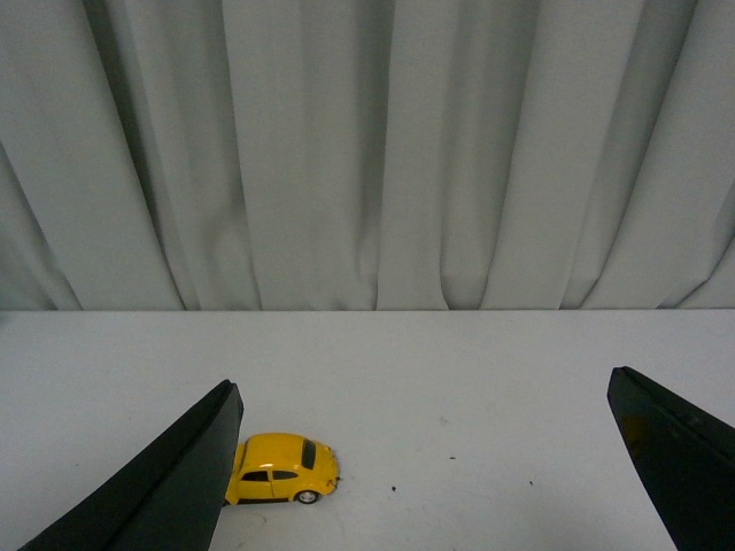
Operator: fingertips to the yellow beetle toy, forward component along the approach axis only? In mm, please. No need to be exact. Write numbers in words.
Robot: one hundred forty-seven millimetres
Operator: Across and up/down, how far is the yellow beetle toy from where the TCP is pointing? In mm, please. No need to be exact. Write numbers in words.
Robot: seventy-two millimetres to the left; two hundred eighteen millimetres down
